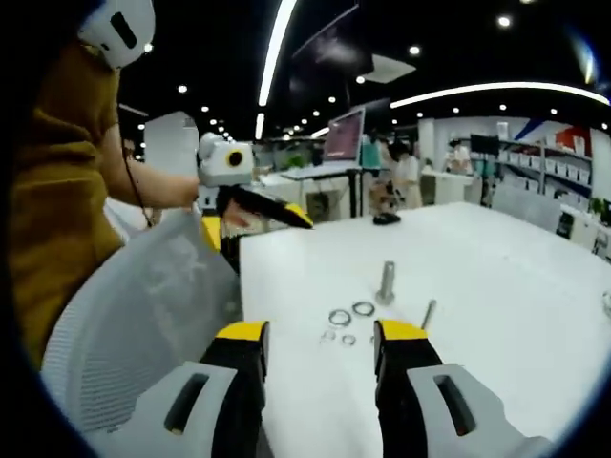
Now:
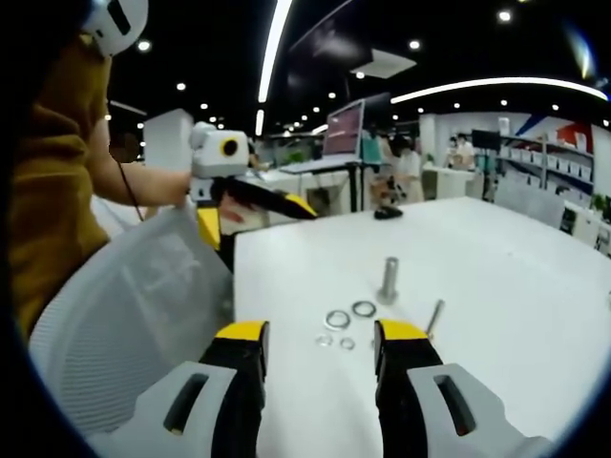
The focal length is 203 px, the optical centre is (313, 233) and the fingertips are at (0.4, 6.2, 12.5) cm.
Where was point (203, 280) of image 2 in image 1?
[208, 281]
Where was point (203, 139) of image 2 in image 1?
[211, 150]
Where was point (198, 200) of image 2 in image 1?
[203, 208]
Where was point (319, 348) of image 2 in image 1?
[321, 345]
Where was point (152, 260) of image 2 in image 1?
[155, 264]
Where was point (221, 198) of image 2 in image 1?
[227, 206]
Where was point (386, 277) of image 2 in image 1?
[384, 279]
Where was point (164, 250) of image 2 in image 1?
[172, 253]
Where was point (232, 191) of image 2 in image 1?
[238, 198]
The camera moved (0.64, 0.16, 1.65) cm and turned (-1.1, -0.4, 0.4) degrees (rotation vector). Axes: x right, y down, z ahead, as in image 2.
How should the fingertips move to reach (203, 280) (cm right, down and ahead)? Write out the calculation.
In image 1: (208, 281)
Lens distortion: too large to triangulate
Depth ~ 30.2 cm
Right of the camera ~ -18.6 cm
Down from the camera ~ 8.0 cm
From the fingertips = (right, down, depth) - fingertips = (-18.6, 8.0, 30.2) - (0.4, 6.2, 12.5) = (-19.0, 1.8, 17.7) cm
If I closed now, would that point be between the fingertips? no
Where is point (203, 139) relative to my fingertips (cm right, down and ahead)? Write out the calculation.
In image 1: (211, 150)
Lens distortion: too large to triangulate
Depth ~ 22.1 cm
Right of the camera ~ -14.6 cm
Down from the camera ~ -12.5 cm
From the fingertips = (right, down, depth) - fingertips = (-14.6, -12.5, 22.1) - (0.4, 6.2, 12.5) = (-15.0, -18.7, 9.6) cm
If I closed now, would that point be between the fingertips? no
